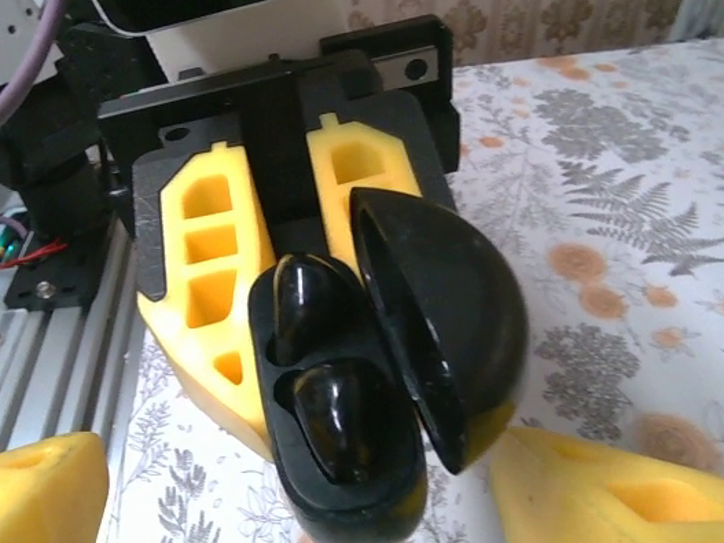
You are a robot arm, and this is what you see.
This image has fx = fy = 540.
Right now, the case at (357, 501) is 1 inch from the gripper tips.
